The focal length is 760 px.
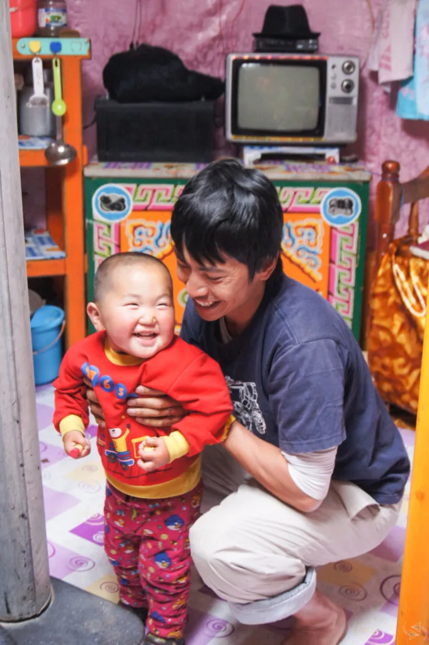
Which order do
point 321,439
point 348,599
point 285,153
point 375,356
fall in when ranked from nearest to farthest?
point 321,439 < point 348,599 < point 375,356 < point 285,153

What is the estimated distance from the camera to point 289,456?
1.28m

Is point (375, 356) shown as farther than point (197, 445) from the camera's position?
Yes

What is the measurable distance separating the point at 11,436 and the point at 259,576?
0.48m

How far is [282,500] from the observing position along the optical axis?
1.37 m

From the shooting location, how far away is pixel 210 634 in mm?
1519

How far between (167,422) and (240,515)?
22cm

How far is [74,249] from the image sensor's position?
8.97 ft

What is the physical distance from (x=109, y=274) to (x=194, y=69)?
203cm

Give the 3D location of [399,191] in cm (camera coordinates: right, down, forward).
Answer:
(57, -40, 233)

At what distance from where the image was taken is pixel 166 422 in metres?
1.30

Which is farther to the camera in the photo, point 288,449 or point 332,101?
point 332,101

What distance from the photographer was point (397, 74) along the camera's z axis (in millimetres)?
2791

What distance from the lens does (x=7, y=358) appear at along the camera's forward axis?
124 cm

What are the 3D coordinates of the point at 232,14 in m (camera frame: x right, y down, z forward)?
(0.07, -1.23, 3.03)

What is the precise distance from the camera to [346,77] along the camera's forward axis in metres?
2.76

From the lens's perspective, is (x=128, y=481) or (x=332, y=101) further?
(x=332, y=101)

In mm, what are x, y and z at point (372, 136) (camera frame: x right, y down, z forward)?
(663, -781, 3174)

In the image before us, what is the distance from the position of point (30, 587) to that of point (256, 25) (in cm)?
243

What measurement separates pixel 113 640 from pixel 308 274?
1.69 metres

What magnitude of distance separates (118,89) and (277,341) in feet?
5.75

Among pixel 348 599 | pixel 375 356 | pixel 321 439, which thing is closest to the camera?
pixel 321 439

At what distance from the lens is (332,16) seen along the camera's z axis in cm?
307
